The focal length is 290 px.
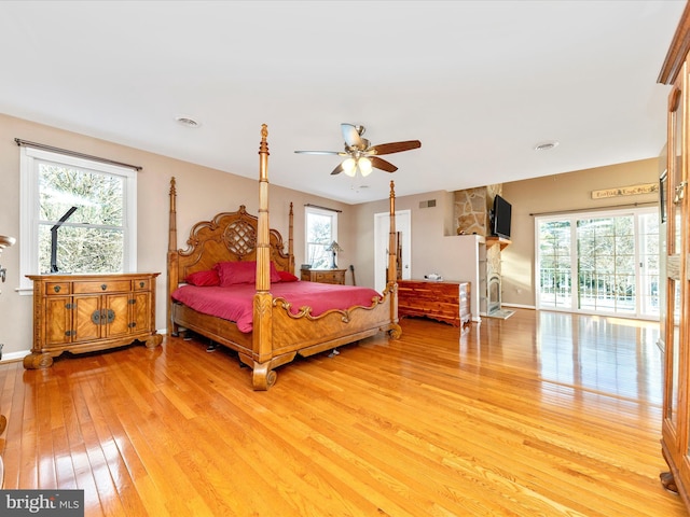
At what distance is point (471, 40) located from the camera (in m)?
1.92

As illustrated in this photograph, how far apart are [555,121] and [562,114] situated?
128mm

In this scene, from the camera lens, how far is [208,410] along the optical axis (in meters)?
2.09

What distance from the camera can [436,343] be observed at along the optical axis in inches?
153

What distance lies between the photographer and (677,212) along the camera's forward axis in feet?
4.43

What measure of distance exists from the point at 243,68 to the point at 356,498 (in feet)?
9.16

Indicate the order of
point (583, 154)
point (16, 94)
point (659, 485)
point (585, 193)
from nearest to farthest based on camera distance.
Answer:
point (659, 485) < point (16, 94) < point (583, 154) < point (585, 193)

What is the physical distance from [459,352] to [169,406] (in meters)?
2.95

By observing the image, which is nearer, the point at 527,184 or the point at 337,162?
the point at 337,162

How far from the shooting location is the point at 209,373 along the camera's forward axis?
278 cm

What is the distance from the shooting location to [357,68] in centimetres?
220

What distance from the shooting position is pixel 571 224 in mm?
6125

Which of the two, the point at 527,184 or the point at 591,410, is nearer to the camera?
the point at 591,410

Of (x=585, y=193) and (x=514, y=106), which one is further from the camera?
(x=585, y=193)

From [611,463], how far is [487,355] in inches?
70.4

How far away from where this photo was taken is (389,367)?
2.96m

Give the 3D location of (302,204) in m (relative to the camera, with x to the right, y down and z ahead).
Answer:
(-0.86, -1.11, 5.96)

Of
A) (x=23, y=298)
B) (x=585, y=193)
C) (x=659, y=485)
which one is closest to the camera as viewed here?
(x=659, y=485)

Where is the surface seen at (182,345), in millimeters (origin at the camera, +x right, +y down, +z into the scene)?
(-2013, 1077, 3645)

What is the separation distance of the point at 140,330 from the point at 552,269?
24.6ft

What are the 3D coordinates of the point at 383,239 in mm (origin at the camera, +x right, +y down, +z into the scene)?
(884, -436, 6789)

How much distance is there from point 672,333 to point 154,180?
507cm

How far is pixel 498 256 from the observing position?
22.2 ft
